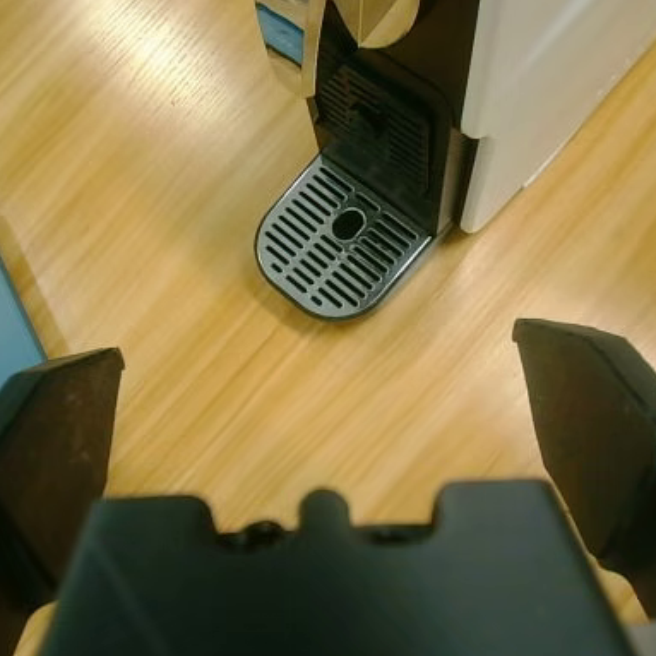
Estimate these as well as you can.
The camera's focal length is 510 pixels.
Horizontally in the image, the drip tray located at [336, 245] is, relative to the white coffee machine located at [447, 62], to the left.
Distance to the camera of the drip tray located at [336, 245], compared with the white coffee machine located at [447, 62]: farther.
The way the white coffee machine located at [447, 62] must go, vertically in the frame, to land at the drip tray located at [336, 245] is down.
